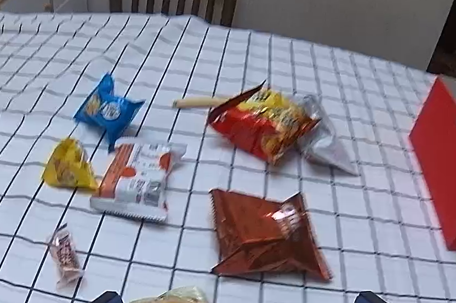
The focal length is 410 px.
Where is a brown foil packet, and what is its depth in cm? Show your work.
Position in the image: (266, 234)
Edges: (268, 273), (272, 200)
Apparent size = sqrt((272 - 268)**2 + (273 - 200)**2) = 73 px
Actual size ~ 6.7 cm
Depth = focal length * actual size / apparent size = 410 * 6.7 / 73 = 37.6 cm
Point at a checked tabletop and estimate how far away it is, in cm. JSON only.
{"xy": [353, 98], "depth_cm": 61.5}
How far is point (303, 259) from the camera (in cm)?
35.1
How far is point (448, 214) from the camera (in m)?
0.426
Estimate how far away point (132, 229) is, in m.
0.376
